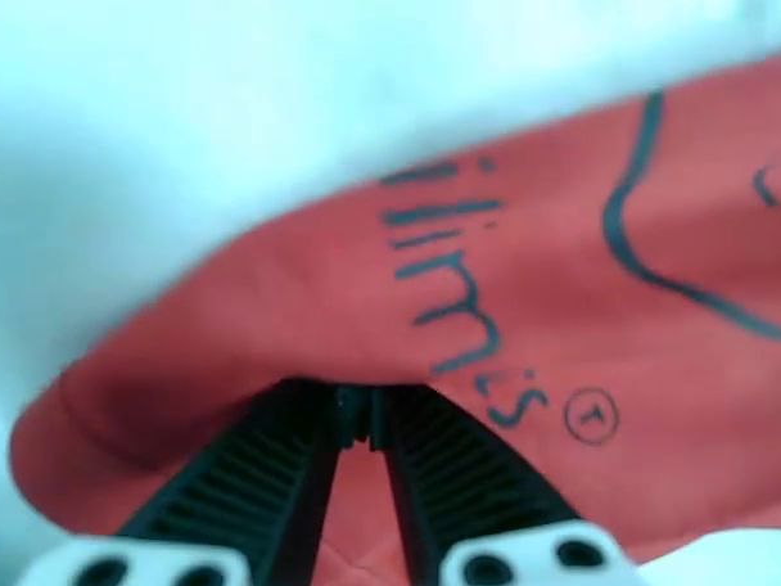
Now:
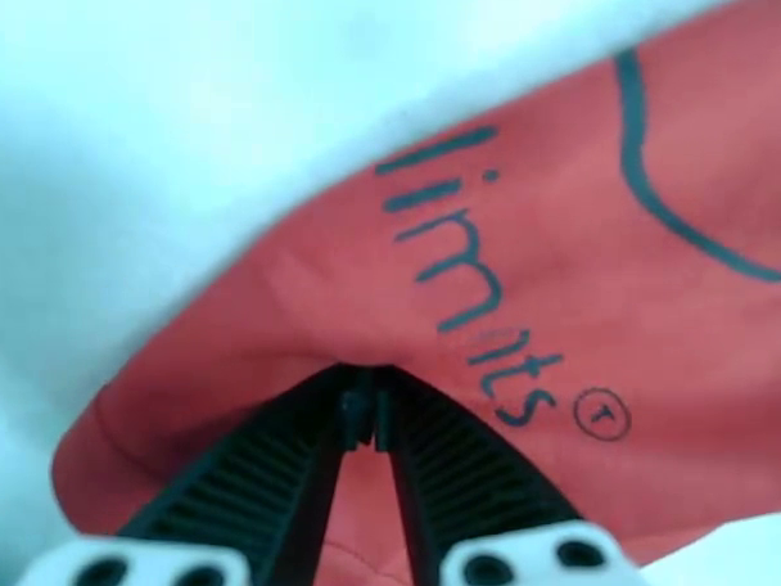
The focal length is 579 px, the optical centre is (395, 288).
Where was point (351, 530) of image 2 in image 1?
hidden
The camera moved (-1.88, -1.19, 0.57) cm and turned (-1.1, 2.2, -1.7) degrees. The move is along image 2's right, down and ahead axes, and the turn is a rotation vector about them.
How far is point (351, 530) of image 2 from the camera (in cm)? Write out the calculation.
In image 1: hidden, so can't triangulate
Estimated depth ≈ 15.3 cm
